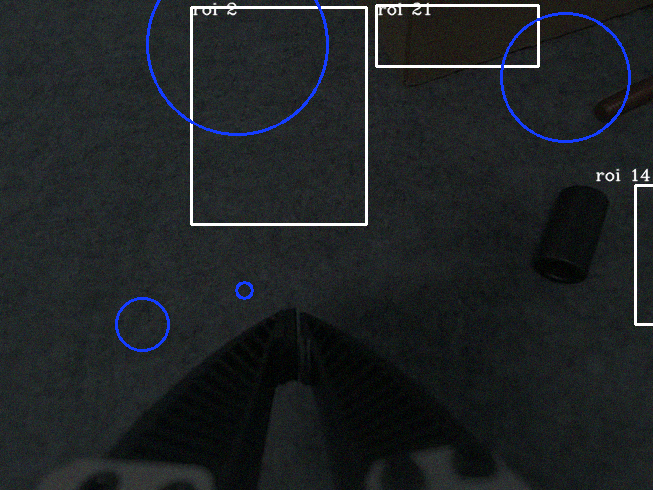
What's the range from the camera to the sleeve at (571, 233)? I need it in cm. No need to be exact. 15 cm from the camera.
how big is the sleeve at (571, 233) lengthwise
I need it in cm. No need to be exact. My estimate is 3 cm.
